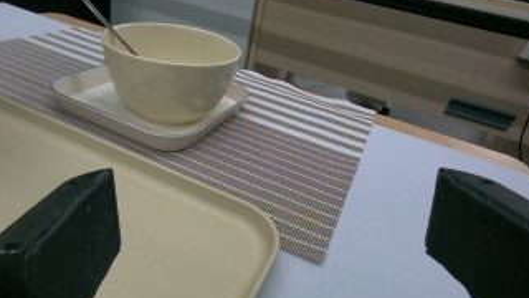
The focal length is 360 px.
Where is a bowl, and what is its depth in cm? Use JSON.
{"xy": [171, 81], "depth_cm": 27.7}
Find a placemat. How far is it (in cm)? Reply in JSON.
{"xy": [280, 156], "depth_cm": 31.5}
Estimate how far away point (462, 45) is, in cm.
119.5
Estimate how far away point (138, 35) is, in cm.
35.0
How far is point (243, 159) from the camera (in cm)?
30.0
